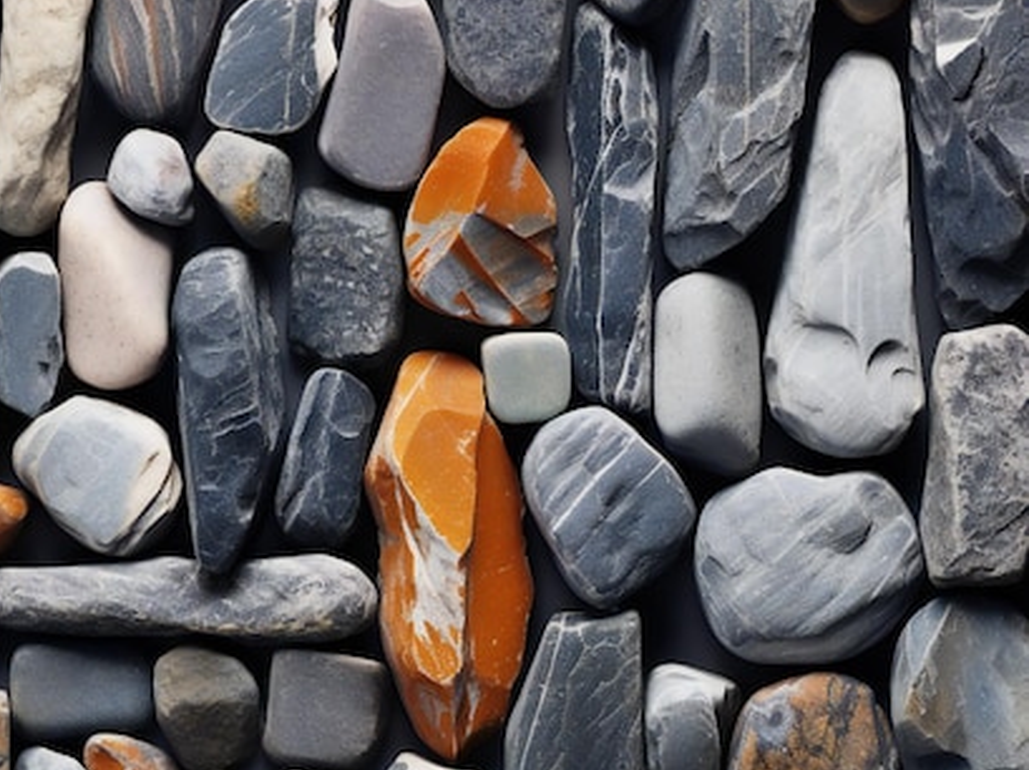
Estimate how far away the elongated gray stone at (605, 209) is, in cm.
67.3
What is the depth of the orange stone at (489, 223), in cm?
67.7
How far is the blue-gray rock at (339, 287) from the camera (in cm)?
68.3
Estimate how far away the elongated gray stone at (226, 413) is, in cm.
68.0
